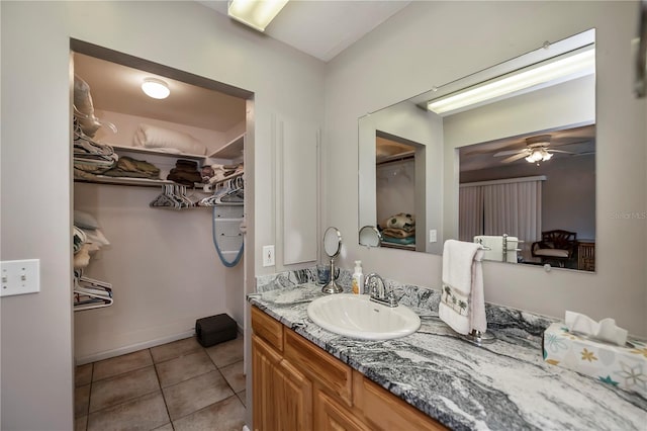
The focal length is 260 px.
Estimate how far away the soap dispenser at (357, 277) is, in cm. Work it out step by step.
Endpoints: (357, 260), (357, 294)
True size ≈ 19.5 cm
Apparent size = 294 - 260 = 34 px
Depth = focal length × true size / apparent size = 260 × 19.5 / 34 = 149.1 cm
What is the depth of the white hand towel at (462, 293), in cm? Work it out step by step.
Endpoints: (463, 241), (463, 335)
True size ≈ 35.5 cm
Apparent size = 335 - 241 = 94 px
Depth = focal length × true size / apparent size = 260 × 35.5 / 94 = 98.2 cm
